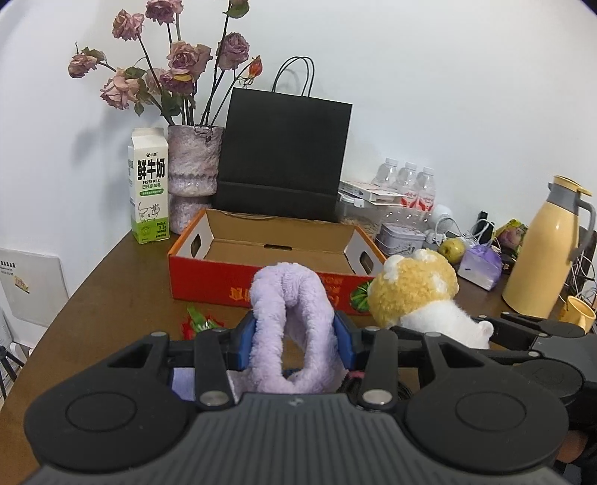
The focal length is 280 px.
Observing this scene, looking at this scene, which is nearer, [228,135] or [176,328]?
[176,328]

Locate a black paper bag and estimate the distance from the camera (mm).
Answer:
[283,156], 544 mm

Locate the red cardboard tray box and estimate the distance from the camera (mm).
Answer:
(209, 278), 356 mm

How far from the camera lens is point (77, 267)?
2.216 feet

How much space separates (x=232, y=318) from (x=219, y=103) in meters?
0.485

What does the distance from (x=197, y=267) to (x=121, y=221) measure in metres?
0.468

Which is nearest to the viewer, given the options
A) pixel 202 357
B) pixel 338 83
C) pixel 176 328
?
pixel 202 357

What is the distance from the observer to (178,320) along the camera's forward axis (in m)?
0.333

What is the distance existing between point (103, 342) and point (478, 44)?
1125mm

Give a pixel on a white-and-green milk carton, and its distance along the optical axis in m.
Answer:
[149,186], 0.477 m

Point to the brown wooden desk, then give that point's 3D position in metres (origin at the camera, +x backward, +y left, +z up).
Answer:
(112, 291), at (-0.354, 0.282, -0.065)

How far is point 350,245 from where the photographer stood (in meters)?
0.585

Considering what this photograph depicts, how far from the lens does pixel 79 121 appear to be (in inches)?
20.23

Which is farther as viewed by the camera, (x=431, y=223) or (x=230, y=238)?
(x=431, y=223)

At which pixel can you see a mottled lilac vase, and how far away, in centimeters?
[192, 164], 50.6 centimeters

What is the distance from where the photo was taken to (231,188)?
1.820 ft

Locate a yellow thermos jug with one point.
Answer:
[541, 253]

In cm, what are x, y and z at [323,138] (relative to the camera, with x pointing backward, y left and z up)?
(-53.1, -5.5, 22.3)

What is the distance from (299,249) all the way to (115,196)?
0.507 metres

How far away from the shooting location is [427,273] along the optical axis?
0.191m

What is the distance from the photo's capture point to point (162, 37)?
471mm

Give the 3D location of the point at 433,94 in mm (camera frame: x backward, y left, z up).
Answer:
(-615, -376, 423)

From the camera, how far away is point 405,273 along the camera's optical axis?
190mm
